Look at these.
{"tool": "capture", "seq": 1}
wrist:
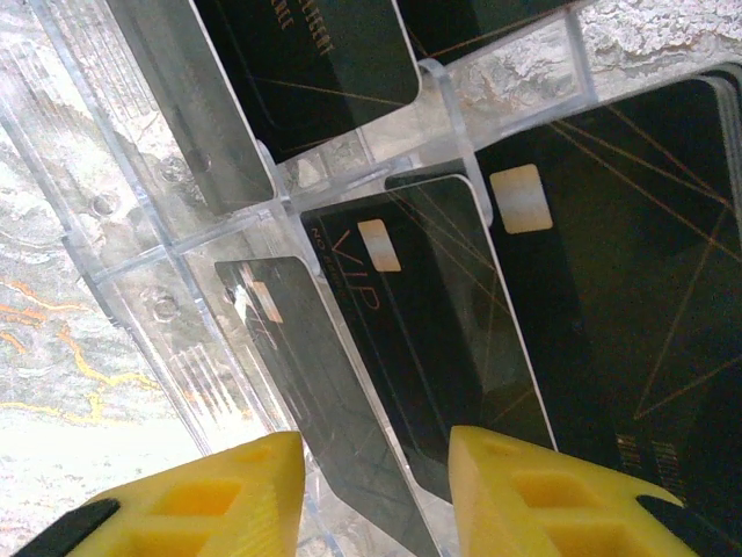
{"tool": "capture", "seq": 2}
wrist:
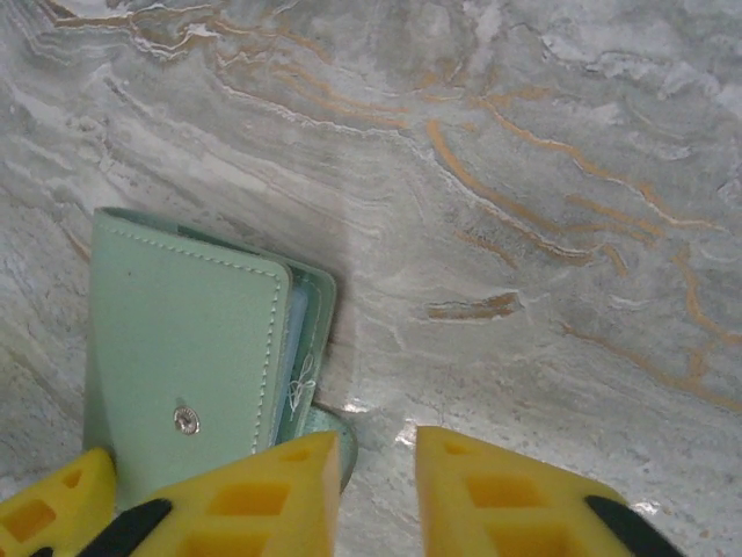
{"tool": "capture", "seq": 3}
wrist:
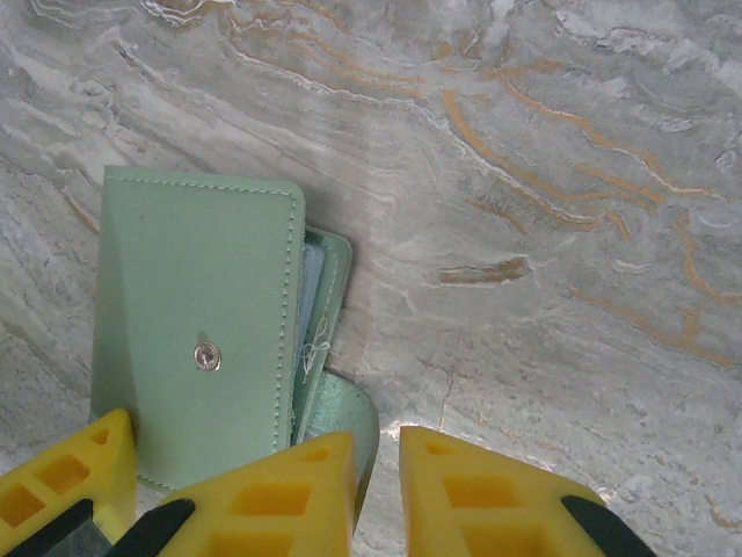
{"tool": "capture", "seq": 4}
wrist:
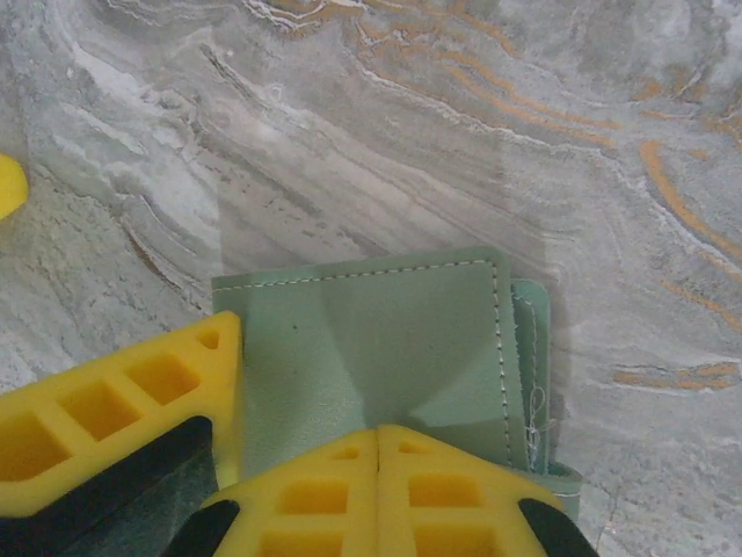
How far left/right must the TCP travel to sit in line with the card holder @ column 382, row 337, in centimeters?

right by 0.1 centimetres

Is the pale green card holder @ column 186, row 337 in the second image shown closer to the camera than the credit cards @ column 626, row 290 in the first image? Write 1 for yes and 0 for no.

0

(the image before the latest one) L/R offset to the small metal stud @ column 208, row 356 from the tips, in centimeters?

left by 4.8 centimetres

